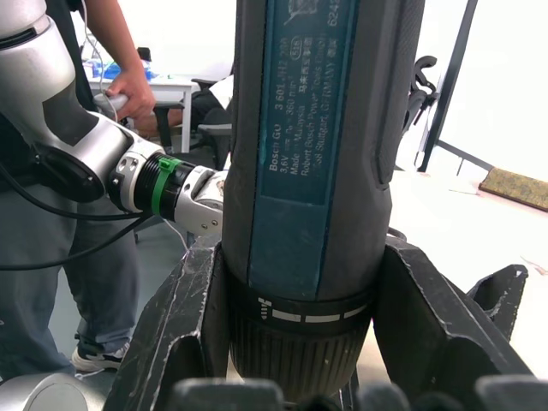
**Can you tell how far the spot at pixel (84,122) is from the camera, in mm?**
roughly 294 mm

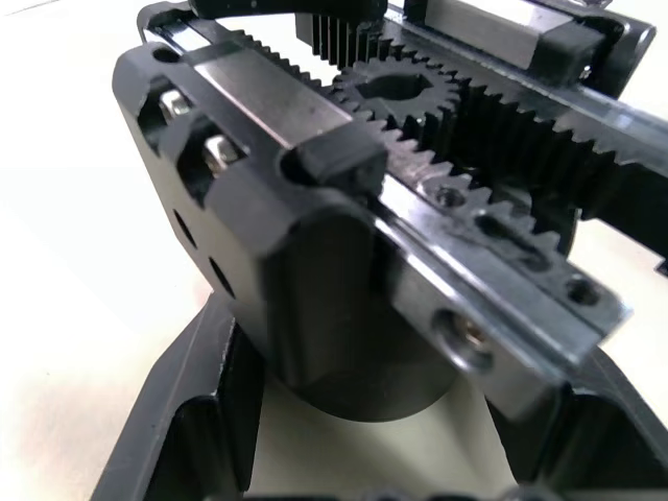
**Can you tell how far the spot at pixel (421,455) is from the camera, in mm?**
roughly 85 mm

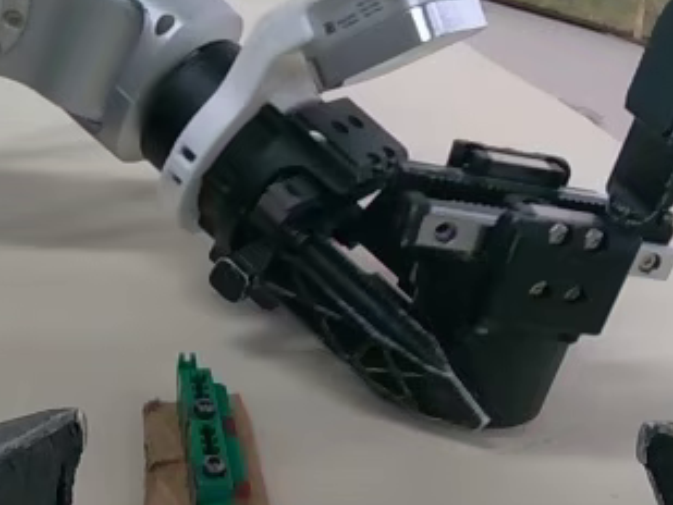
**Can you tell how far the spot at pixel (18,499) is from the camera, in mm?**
roughly 78 mm

